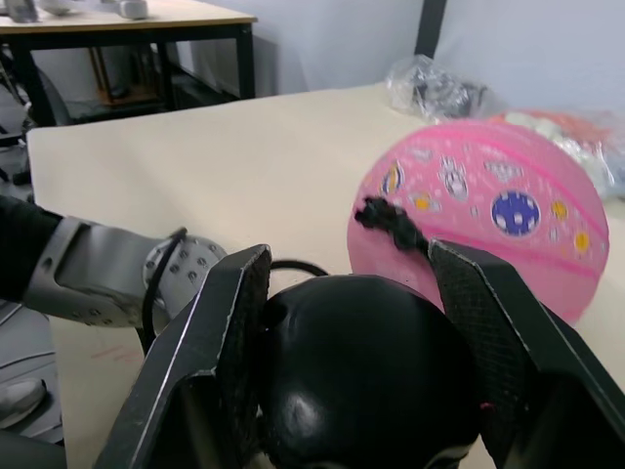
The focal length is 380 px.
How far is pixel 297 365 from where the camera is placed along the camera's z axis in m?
0.068

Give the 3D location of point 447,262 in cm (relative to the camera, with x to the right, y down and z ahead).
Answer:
(3.1, 0.7, 8.7)

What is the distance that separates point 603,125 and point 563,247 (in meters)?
0.494

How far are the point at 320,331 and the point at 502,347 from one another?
0.103 feet

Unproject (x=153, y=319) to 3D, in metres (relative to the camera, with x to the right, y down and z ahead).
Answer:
(-0.102, 0.056, 0.241)

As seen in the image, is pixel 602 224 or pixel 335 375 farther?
pixel 602 224

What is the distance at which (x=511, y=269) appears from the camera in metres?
0.072

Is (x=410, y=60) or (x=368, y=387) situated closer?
(x=368, y=387)

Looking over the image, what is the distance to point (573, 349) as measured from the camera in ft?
0.191

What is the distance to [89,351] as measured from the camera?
11.28 inches

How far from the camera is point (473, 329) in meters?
0.075

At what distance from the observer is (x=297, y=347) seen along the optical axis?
0.229 ft

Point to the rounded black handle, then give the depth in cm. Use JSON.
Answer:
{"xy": [362, 375], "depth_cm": 6.5}

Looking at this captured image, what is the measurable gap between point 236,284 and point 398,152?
0.696ft

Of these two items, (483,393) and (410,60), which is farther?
(410,60)

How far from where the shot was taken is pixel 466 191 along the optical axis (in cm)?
21.6

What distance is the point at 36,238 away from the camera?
22.7 cm
